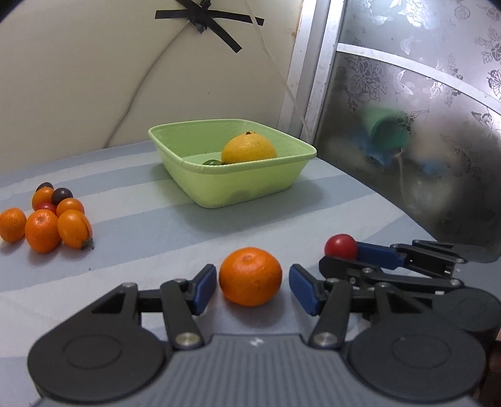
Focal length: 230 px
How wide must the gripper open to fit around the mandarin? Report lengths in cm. 3.9 cm
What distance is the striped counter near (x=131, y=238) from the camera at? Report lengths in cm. 17.9 cm
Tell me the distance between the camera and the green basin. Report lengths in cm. 22.0 cm
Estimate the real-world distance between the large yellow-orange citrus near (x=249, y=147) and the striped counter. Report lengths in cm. 14.9 cm
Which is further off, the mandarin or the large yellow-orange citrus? the large yellow-orange citrus
